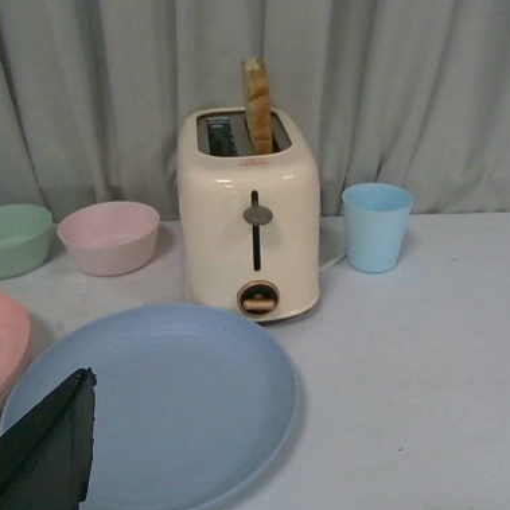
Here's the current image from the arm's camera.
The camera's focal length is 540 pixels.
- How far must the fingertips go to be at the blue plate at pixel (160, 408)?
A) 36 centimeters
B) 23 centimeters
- A)
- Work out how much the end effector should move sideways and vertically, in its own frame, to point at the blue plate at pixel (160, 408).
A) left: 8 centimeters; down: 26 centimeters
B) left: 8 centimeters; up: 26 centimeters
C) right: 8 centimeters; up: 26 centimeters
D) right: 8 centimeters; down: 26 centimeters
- A)
